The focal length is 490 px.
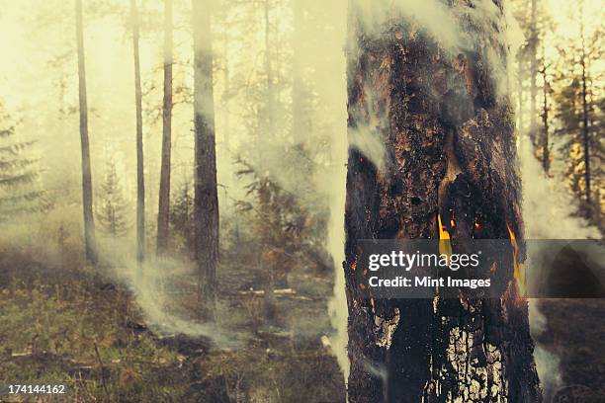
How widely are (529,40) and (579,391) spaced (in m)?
4.50

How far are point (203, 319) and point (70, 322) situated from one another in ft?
4.71

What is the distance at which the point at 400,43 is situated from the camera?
2.06m

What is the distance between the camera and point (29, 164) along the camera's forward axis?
7.28 metres

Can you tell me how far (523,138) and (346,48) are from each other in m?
5.01

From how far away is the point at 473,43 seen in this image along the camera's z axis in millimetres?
2023

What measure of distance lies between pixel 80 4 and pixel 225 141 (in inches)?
133

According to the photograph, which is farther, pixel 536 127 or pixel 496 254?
pixel 536 127

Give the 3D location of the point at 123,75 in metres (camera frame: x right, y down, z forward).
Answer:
(-2.78, -1.96, 7.54)

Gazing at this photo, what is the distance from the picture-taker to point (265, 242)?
5.87 m

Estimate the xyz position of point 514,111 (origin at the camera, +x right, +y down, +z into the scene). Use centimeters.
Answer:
(99, -42, 227)

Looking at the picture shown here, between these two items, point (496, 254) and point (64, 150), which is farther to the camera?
point (64, 150)

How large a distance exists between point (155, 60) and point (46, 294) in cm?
376

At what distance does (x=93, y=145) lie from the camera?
8703 millimetres

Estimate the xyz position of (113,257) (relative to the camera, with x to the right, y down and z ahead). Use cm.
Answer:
(-279, 82, 714)

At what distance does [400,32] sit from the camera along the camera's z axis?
2066 millimetres

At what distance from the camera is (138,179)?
7902 millimetres

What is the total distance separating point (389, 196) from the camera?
2.07m

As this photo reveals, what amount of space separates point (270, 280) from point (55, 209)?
3.79 meters

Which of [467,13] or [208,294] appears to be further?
[208,294]

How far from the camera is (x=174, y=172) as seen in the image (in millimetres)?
8617

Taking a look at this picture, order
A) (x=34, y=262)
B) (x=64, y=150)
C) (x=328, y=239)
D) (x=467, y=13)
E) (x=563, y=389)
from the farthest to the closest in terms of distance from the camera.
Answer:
(x=64, y=150)
(x=34, y=262)
(x=328, y=239)
(x=563, y=389)
(x=467, y=13)

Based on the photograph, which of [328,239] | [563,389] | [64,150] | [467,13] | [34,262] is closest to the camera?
[467,13]
